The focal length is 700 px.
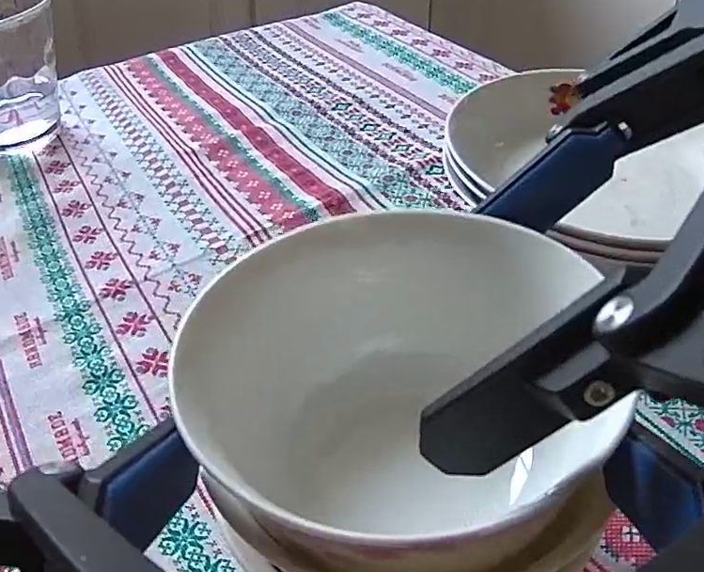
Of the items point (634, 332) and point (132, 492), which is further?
point (132, 492)

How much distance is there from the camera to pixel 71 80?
0.535 metres

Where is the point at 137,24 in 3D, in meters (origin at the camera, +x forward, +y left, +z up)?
(1.020, 0.345, 0.408)

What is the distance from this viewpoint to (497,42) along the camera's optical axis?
1.199 metres

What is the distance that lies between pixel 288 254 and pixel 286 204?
0.636ft

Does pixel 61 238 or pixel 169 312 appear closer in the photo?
pixel 169 312

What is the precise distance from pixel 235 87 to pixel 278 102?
4.9 cm

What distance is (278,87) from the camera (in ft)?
1.683

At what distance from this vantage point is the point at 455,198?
0.390 metres

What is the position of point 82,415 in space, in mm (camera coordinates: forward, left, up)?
(269, 111, -53)

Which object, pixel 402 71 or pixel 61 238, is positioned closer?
pixel 61 238

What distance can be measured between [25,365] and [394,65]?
0.376 m

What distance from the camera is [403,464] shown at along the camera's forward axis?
0.185 m

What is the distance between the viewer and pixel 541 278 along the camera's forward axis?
0.183 m

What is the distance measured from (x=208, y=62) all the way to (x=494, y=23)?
0.783 meters

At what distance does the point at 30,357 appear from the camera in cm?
29.4

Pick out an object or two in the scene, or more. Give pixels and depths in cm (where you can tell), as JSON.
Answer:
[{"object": "glass mug", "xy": [1, 71]}, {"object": "white bowl", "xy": [372, 373], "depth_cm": 19.8}, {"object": "patterned tablecloth", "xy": [34, 241], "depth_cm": 36.2}]

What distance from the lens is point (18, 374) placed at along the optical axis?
0.937 ft
